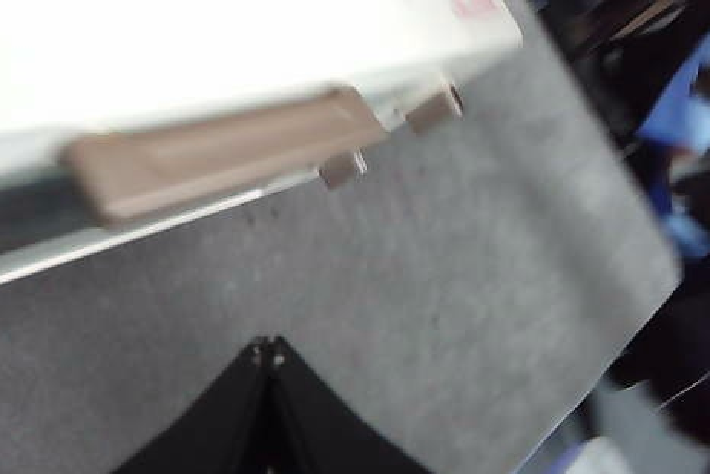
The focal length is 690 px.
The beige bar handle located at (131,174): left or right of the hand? left
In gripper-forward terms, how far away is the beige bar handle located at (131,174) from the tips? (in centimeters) 7.9
